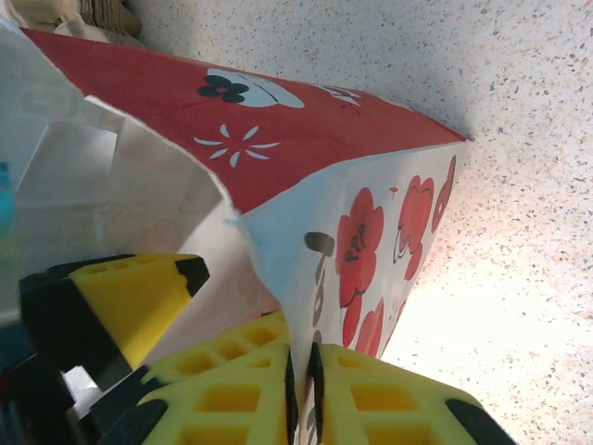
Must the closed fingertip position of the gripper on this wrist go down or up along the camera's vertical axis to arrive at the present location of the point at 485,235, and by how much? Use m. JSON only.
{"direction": "up", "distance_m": 0.027}

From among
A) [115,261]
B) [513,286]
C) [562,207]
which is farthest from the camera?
[513,286]

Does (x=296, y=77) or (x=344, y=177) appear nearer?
(x=344, y=177)

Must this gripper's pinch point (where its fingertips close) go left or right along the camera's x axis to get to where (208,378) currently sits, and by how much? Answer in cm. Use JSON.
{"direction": "left", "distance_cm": 1.9}

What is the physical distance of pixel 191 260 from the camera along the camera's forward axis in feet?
0.62

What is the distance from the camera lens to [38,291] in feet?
0.48

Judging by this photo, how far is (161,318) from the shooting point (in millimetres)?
184

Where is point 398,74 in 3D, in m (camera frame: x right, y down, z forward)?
(0.083, -0.124, 0.295)

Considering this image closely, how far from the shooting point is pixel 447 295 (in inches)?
12.34

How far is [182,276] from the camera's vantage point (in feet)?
0.62

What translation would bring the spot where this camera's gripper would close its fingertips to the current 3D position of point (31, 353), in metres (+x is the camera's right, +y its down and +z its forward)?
(-0.086, 0.006, 0.021)

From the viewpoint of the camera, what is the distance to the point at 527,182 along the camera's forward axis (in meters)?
0.27

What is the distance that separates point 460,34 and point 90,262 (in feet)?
0.95

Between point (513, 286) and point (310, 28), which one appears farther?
point (310, 28)

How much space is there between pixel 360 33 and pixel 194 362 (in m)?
0.30

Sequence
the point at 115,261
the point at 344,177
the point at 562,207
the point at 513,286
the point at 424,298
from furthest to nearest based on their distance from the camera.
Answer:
the point at 424,298
the point at 513,286
the point at 562,207
the point at 115,261
the point at 344,177

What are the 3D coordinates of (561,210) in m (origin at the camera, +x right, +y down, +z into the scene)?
(0.189, -0.011, 0.258)

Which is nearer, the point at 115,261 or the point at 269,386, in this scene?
the point at 269,386

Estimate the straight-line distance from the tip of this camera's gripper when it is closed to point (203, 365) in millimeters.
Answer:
29

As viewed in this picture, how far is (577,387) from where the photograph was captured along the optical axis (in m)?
0.28

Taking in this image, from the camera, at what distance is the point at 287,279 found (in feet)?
0.26

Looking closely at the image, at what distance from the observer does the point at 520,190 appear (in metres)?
0.27

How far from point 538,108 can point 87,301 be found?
11.85 inches

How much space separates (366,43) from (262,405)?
31.0 cm

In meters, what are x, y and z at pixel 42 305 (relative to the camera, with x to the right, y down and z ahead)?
(-0.106, 0.033, 0.148)

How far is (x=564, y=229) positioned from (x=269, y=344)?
26.4 centimetres
